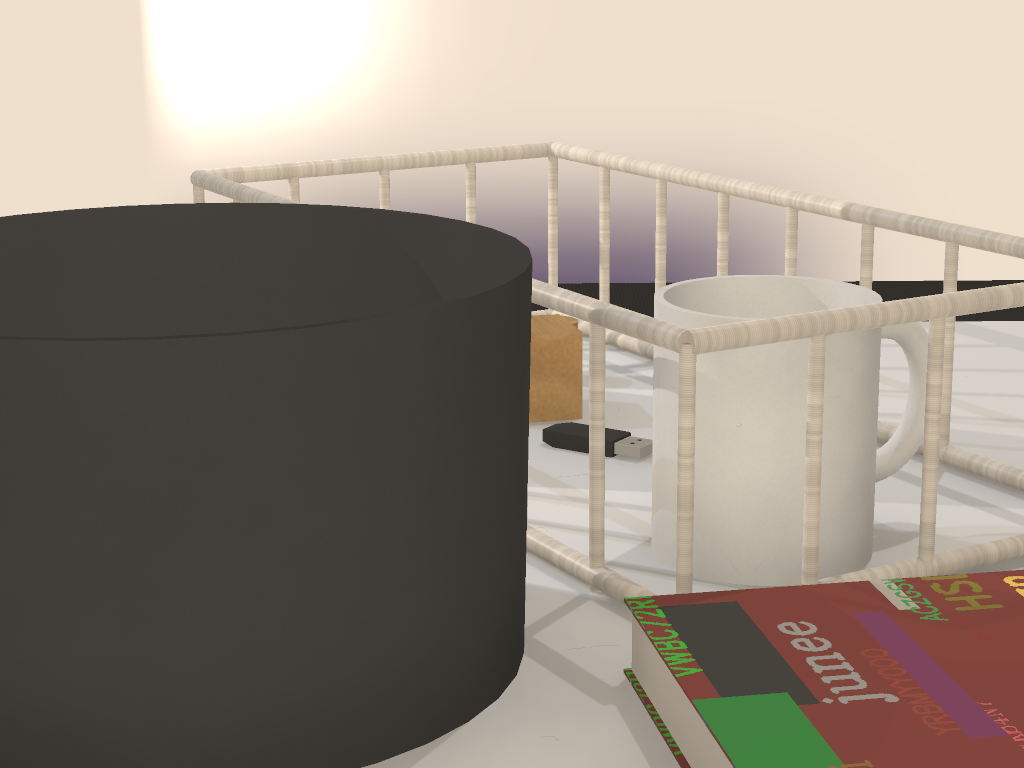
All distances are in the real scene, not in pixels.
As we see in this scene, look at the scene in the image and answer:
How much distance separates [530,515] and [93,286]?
17.1 centimetres

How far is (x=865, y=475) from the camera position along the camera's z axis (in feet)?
2.04

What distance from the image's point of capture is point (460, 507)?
495mm

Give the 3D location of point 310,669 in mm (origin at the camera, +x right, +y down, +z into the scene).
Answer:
(-49, 69, 473)

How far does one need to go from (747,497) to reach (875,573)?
45 millimetres

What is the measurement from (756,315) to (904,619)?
16.5 cm

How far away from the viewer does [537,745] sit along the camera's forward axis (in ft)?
1.64

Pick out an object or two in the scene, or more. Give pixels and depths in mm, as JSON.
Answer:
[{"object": "mug", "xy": [772, 431], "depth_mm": 600}]

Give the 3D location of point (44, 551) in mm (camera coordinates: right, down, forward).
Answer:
(-109, 39, 455)

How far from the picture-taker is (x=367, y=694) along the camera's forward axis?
484mm

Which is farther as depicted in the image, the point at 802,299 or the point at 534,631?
the point at 802,299

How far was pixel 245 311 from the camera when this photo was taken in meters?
0.64

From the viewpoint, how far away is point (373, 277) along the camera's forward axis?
24.47 inches

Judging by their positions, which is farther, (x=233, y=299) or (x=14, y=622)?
(x=233, y=299)

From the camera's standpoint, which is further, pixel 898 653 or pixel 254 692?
pixel 898 653

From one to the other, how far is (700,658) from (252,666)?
0.377 feet

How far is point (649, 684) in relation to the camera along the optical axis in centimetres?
52.5

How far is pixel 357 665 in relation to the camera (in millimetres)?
480
